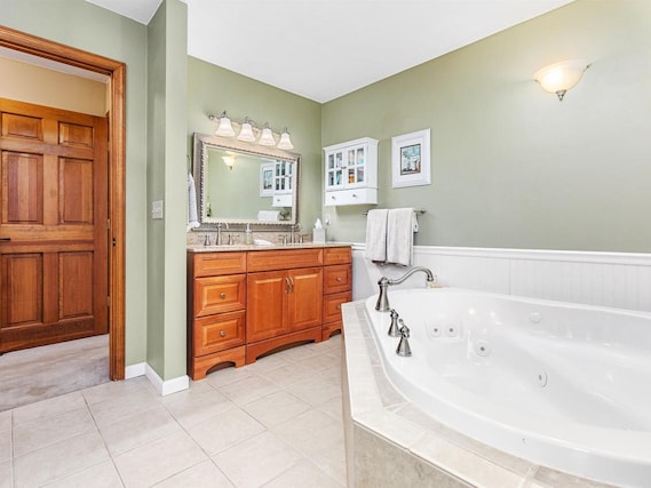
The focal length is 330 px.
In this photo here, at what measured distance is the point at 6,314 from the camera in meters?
2.66

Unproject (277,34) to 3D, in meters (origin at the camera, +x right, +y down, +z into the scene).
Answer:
(-0.36, -1.57, 2.46)

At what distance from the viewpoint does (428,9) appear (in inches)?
84.3

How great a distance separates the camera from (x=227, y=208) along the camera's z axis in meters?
2.95

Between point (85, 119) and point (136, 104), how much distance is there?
3.90ft

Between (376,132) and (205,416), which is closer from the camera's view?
(205,416)

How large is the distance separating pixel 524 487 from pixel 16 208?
3645 mm

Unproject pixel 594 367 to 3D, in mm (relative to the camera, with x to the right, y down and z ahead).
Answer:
(1337, 614, 1600)

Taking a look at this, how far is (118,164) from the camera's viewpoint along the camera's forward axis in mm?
2185

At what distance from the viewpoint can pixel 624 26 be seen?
185cm

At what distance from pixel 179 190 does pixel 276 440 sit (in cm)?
153

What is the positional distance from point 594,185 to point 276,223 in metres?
2.53

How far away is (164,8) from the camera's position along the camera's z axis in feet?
6.69

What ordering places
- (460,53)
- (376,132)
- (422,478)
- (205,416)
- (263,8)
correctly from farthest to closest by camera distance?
(376,132) → (460,53) → (263,8) → (205,416) → (422,478)

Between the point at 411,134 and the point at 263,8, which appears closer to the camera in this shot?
the point at 263,8

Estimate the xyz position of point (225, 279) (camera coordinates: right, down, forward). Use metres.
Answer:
(-0.69, 0.25, 2.29)

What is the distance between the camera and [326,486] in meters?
1.28

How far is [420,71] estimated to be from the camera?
112 inches

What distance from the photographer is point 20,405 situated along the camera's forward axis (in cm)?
190

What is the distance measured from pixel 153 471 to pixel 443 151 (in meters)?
2.74

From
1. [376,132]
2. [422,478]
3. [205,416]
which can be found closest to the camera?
[422,478]

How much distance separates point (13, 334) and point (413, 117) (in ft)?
12.5

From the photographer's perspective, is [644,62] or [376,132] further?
[376,132]
